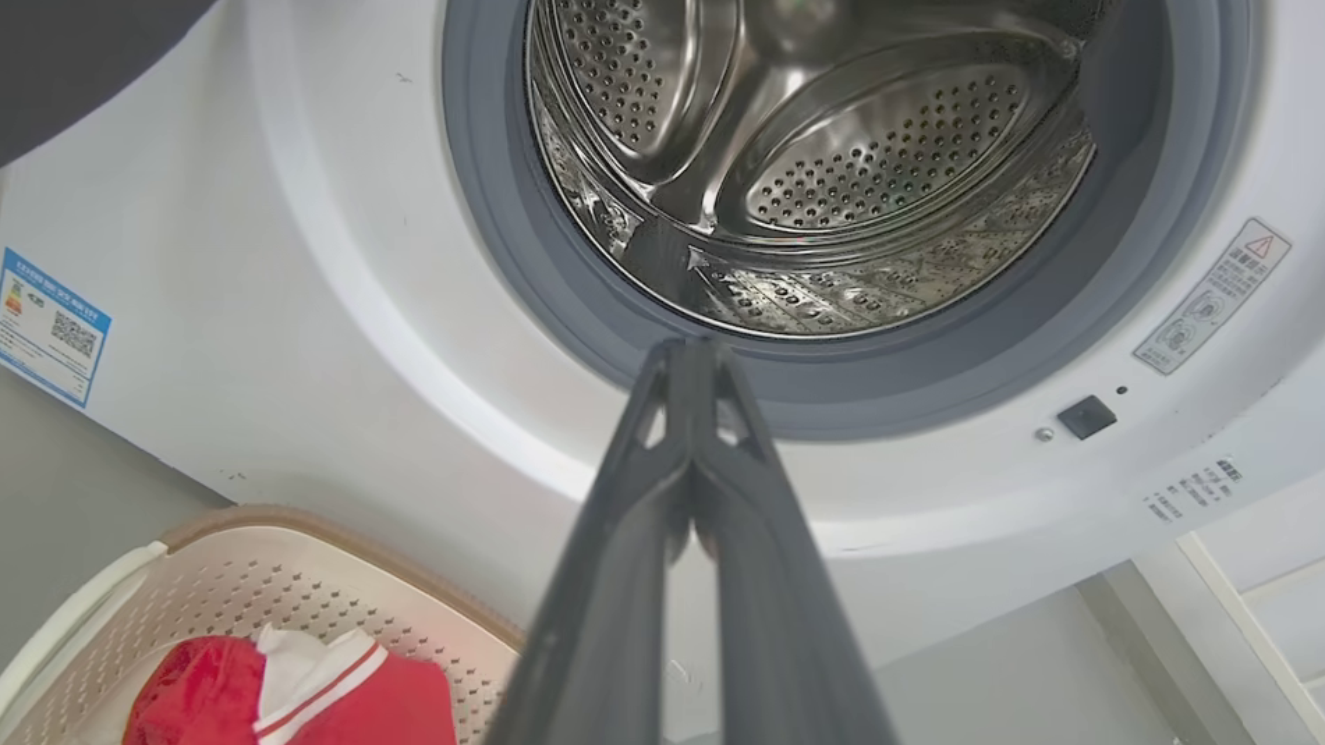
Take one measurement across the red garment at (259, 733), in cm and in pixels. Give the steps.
True size: about 17.6 cm
Edge pixels: (126, 733), (453, 733)
Size in the image = 453 - 126 = 327 px
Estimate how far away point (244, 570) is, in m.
0.40
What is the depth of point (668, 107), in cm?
70.3
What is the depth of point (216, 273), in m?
0.36
